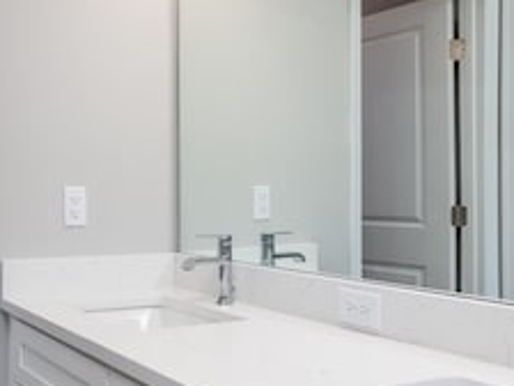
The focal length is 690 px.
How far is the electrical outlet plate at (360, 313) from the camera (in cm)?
148.7
